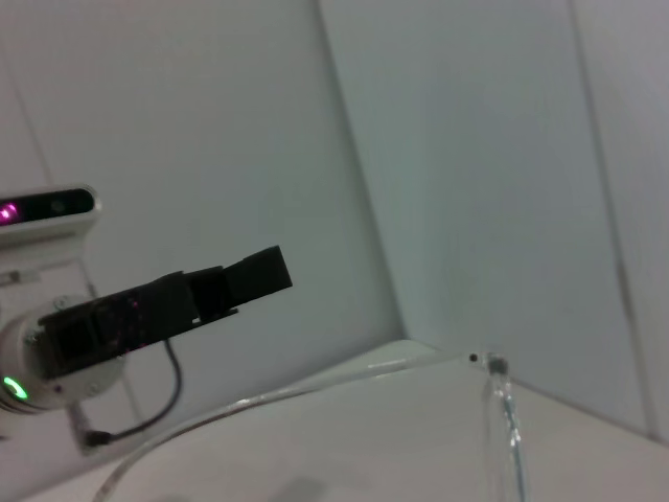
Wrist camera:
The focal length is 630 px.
the point at (362, 265) observed depth ... 860 mm
distance from camera to the point at (3, 25) ... 643 mm
the point at (425, 328)/the point at (120, 68) closer to camera ... the point at (120, 68)
range to the point at (544, 164) ... 502 mm
the point at (358, 326) depth ... 875 mm
